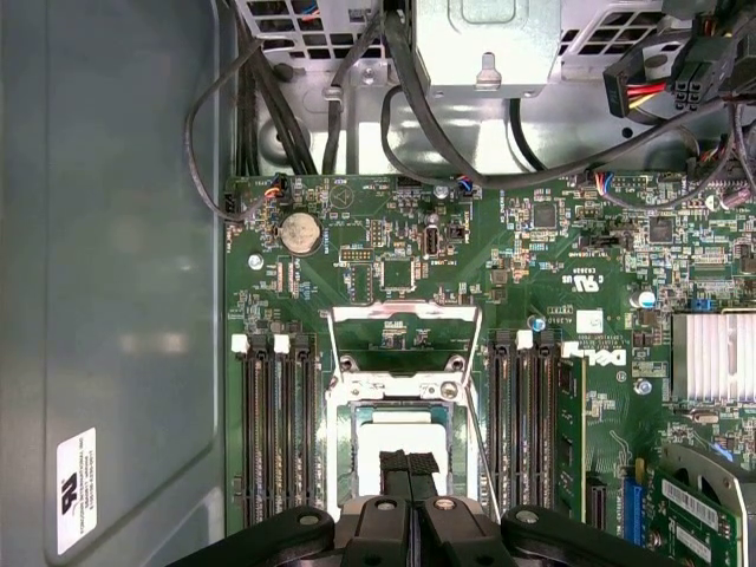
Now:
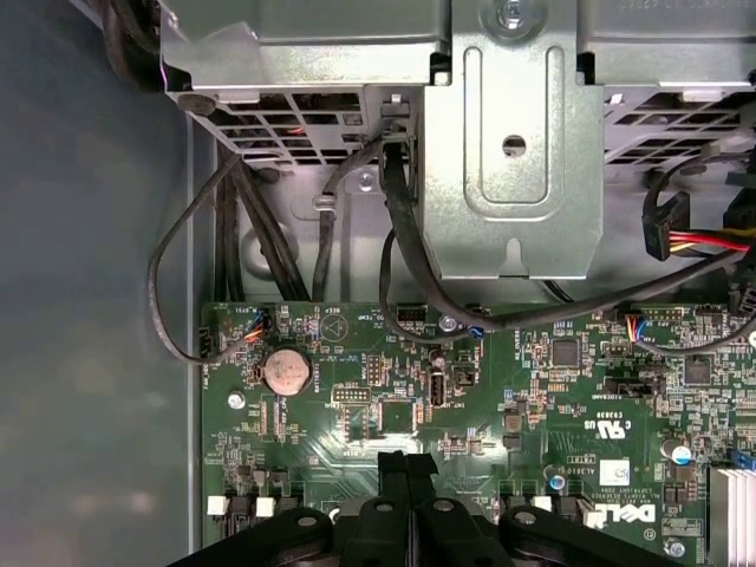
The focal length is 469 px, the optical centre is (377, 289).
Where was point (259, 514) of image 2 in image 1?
[276, 350]
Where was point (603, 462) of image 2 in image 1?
[579, 312]
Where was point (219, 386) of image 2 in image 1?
[240, 250]
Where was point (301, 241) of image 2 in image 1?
[312, 131]
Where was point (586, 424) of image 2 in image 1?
[564, 279]
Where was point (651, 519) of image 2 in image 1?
[622, 362]
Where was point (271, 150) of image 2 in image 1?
[287, 35]
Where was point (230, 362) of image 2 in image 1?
[251, 228]
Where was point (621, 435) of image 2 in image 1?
[595, 288]
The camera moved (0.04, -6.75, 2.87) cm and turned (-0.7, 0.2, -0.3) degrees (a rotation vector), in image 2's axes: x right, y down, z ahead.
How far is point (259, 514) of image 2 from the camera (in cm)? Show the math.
Same point in image 1: (276, 350)
Lens distortion: small
Without the rotation = (276, 350) rotated by (0.7, -0.2, 0.3) degrees = (274, 344)
Shift in y = 344 − 514 = -170 px
Pixels from centre = 344 − 289 = 55 px
Depth = (focal length × move down − pixels from centre × move ahead) ÷ shift = (469 × (-6.75) − 55 × 2.87) ÷ (-170) = (-3165.75 − 157.85) ÷ (-170) = -3323.6 ÷ (-170) = 19.6 cm
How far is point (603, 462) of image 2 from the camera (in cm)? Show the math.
Same point in image 1: (579, 312)
Lens distortion: small
Without the rotation = (579, 312) rotated by (0.7, -0.2, 0.3) degrees = (577, 307)
Shift in y = 307 − 462 = -155 px
Pixels from centre = 307 − 289 = 18 px
Depth = (focal length × move down − pixels from centre × move ahead) ÷ shift = (469 × (-6.75) − 18 × 2.87) ÷ (-155) = (-3165.75 − 51.66) ÷ (-155) = -3217.41 ÷ (-155) = 20.8 cm
